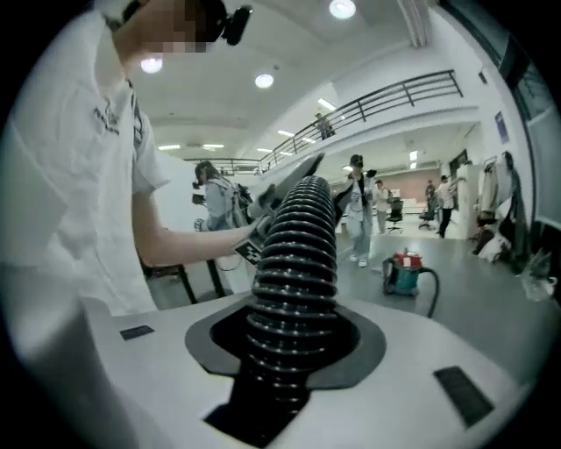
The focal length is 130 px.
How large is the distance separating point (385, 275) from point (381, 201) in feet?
10.27

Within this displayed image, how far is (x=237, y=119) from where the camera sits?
486.0 cm

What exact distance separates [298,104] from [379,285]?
5900mm

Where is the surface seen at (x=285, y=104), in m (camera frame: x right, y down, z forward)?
(0.015, -4.889, 4.139)

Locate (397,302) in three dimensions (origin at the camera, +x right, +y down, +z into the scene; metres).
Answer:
(1.099, 0.719, 0.968)

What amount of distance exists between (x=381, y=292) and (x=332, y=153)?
352.3 centimetres

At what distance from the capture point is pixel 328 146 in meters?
3.33

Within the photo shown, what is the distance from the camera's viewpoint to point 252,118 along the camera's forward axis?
16.289ft

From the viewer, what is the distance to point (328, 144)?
3265mm

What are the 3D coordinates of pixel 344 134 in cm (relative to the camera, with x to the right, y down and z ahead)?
(151.9, -241.7, 284.3)

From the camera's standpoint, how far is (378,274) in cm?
153.0

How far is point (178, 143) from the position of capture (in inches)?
202.73

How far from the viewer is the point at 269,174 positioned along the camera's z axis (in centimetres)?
559.8

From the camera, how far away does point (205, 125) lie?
4.69 metres

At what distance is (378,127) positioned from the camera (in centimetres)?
222.8
